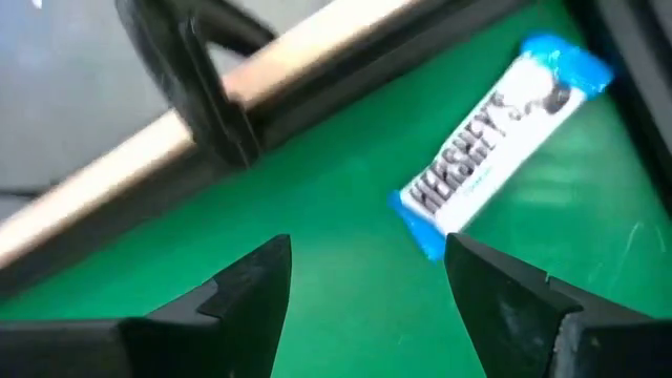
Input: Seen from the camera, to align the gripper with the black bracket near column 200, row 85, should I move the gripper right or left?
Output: left
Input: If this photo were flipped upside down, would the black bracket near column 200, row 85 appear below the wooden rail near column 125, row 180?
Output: yes
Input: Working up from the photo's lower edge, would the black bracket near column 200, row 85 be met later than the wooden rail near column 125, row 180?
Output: yes
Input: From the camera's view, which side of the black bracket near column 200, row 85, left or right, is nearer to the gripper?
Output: right
